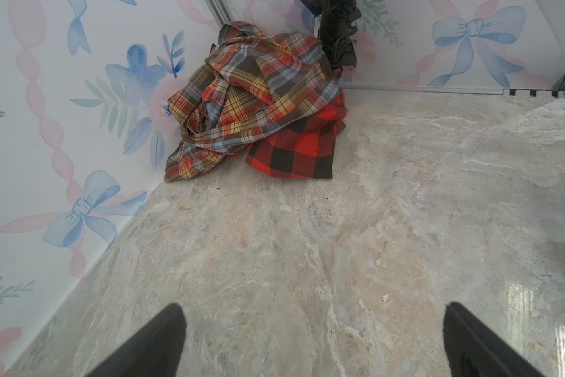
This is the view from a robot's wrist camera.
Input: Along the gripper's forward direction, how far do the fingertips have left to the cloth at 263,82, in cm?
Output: 38.7
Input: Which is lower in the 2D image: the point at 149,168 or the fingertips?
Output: the fingertips
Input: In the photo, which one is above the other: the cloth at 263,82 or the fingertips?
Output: the cloth at 263,82
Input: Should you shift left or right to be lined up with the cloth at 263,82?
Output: left
